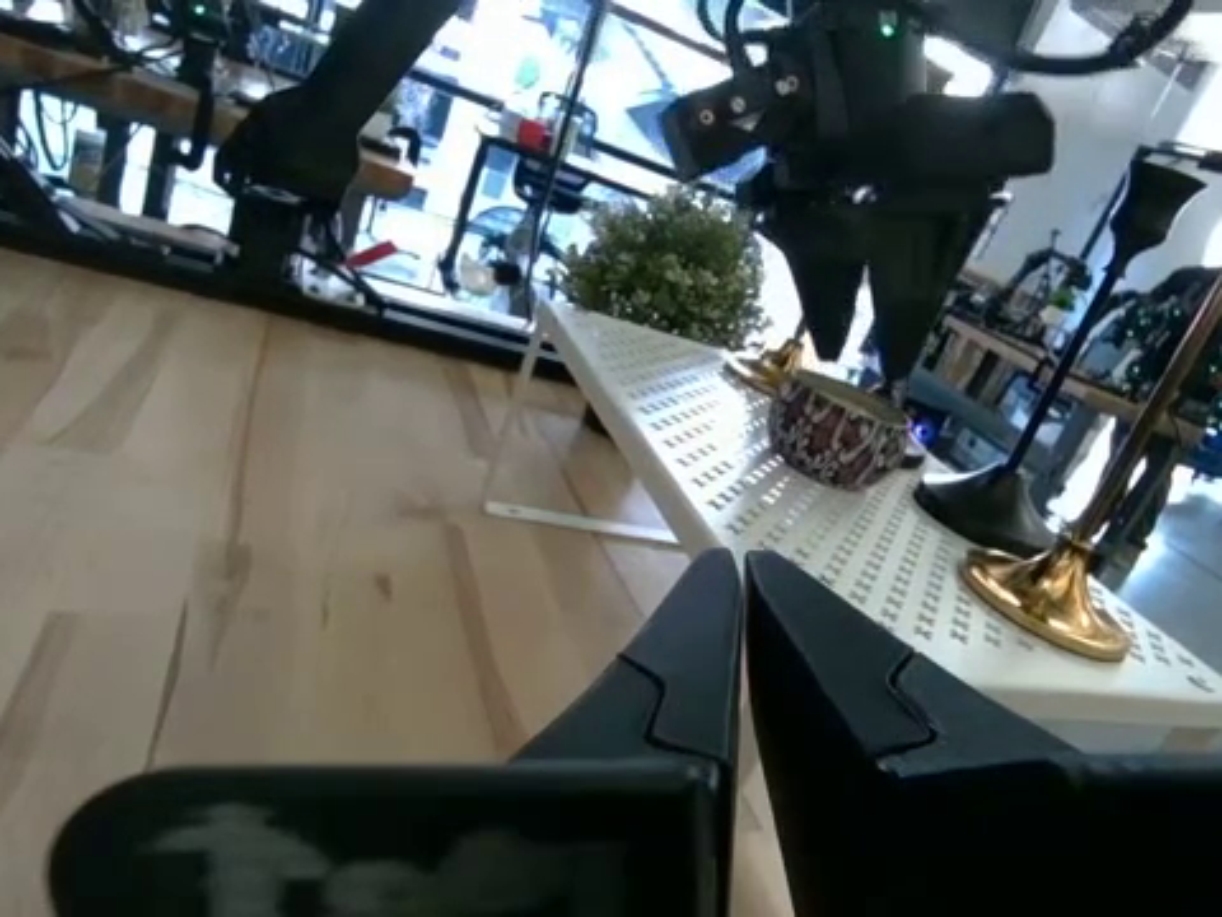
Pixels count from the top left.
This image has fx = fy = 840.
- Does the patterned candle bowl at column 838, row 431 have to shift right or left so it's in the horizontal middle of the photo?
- Left.
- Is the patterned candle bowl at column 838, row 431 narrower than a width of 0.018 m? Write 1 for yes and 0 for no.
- 0
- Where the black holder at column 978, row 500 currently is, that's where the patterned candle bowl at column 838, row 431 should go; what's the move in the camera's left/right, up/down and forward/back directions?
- Right by 0.067 m, then down by 0.030 m, then forward by 0.025 m.
